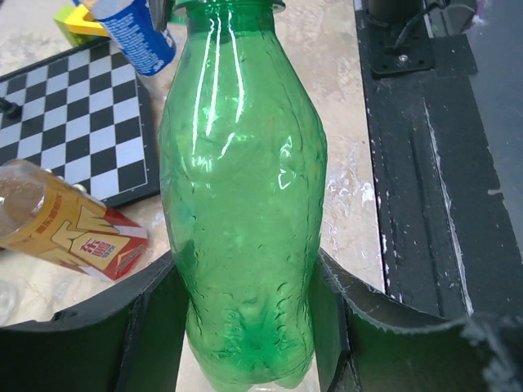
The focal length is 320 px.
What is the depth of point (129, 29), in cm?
32.1
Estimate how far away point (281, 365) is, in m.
0.117
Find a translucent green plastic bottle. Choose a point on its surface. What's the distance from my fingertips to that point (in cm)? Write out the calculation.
Where the fingertips would meet: at (249, 251), depth ≈ 14.8 cm
Translucent green plastic bottle: at (243, 144), depth ≈ 8.5 cm
Forward = object depth - fingertip depth = 8.5 - 14.8 = -6.3 cm
Right of the fingertips ≈ 0.2 cm
Down from the fingertips ≈ -3.9 cm
Total distance = sqrt(forward^2 + right^2 + down^2) = sqrt((-6.3)^2 + 0.2^2 + (-3.9)^2) = 7.4 cm
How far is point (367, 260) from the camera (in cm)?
30.0
